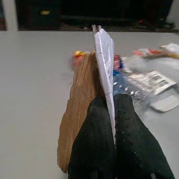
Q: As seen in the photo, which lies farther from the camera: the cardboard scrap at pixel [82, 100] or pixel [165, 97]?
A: pixel [165, 97]
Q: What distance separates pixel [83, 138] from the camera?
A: 6.2 cm
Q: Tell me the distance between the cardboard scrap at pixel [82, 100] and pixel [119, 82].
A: 21.6 cm
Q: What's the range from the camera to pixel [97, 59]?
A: 9.5 cm
